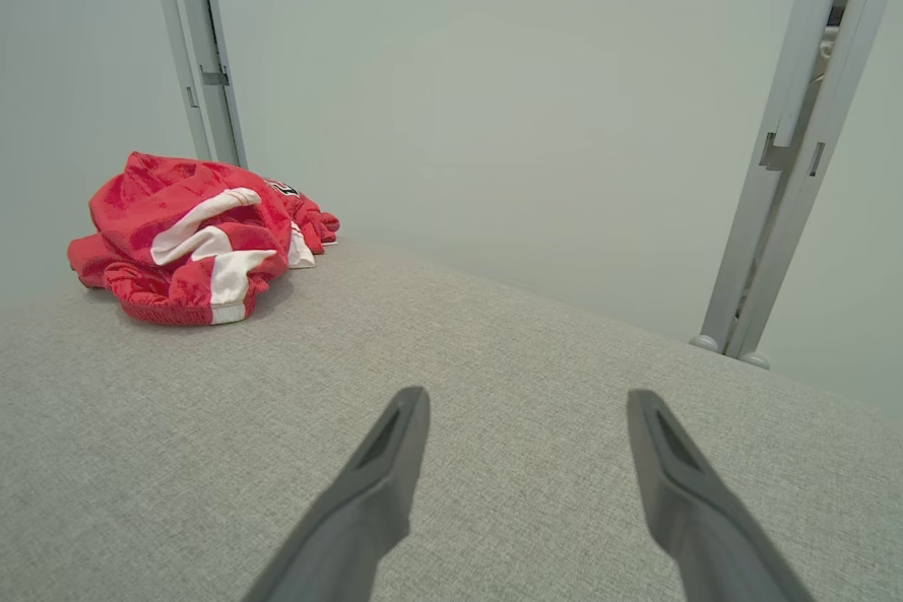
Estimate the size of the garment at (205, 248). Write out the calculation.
Physical size ≈ 16.4 cm
Opposite edges: (89, 204), (276, 276)
Size in pixels = √((276 - 89)² + (276 - 204)²) = 200 px
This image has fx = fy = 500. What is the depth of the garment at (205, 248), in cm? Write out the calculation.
Distance = focal length × physical size / size in pixels = 500 × 16.4 / 200 = 41.0 cm
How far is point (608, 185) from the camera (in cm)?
66.9
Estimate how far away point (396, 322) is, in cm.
39.0
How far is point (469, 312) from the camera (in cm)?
41.8
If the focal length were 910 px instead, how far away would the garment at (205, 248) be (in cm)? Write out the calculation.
Distance = focal length × physical size / size in pixels = 910 × 16.4 / 200 = 74.6 cm
